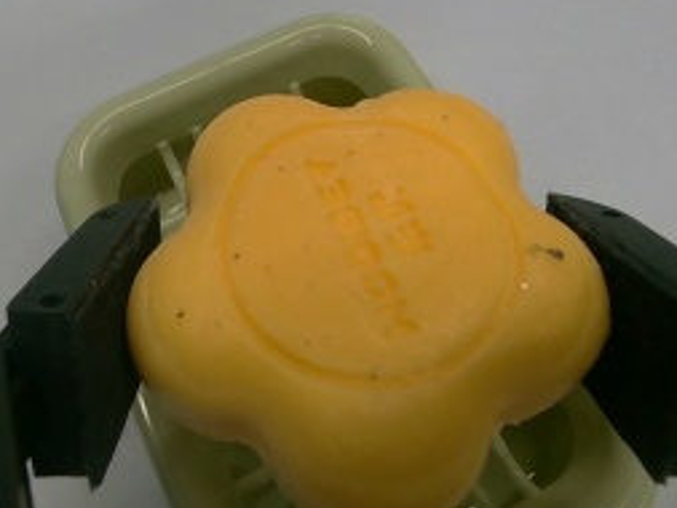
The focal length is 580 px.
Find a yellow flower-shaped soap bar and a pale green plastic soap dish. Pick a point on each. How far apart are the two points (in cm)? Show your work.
Yellow flower-shaped soap bar: at (370, 308), depth ≈ 6.5 cm
Pale green plastic soap dish: at (563, 474), depth ≈ 10.6 cm
Difference across the image ≈ 5.7 cm
Depth difference = 10.6 − 6.5 = 4.1 cm
Distance = √(difference across the image² + depth difference²) = √(5.7² + 4.1²) = 7.0 cm
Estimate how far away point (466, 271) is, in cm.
6.6
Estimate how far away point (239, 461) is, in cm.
10.8
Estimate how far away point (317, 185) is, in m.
0.07
